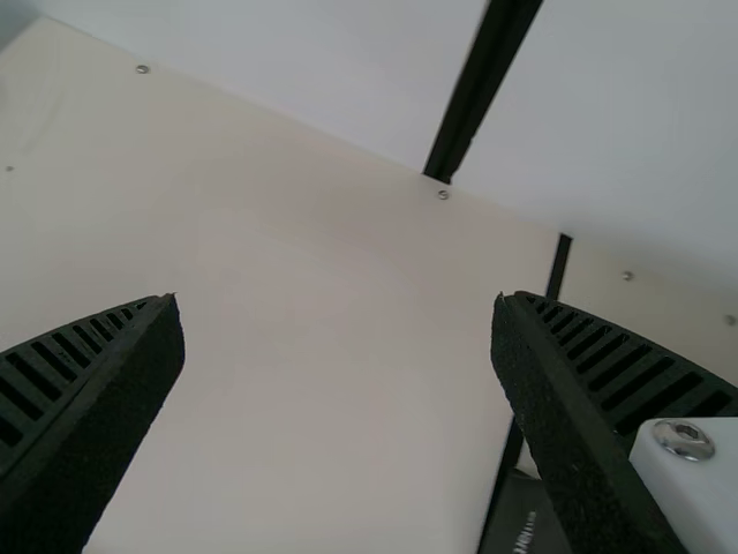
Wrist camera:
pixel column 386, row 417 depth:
18.5 inches.
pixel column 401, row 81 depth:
19.0 inches.
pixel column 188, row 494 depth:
16.5 inches.
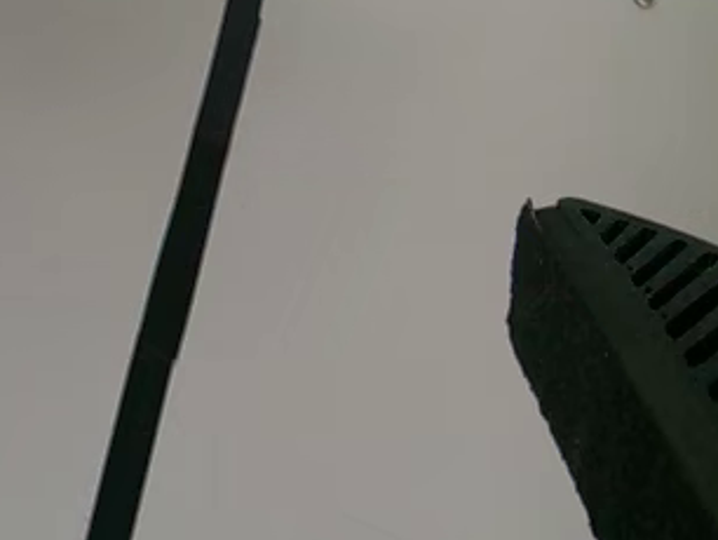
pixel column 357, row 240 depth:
17.7 inches.
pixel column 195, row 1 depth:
17.7 inches.
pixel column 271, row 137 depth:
17.6 inches.
